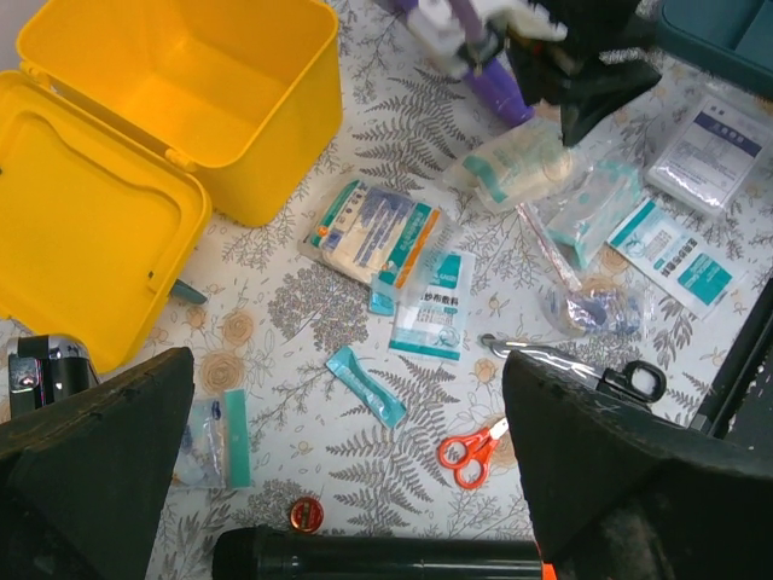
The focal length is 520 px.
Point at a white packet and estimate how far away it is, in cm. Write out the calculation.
Pixel: (708, 157)
Opposite edges: (679, 200), (740, 113)
Size in pixels = sqrt((740 - 679)^2 + (200 - 113)^2) = 106 px
Real size ≈ 9.6 cm
Depth = focal length * real size / size in pixels = 520 * 9.6 / 106 = 47.1 cm
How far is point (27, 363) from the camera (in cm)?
22.2
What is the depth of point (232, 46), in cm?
51.3
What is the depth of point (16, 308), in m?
0.390
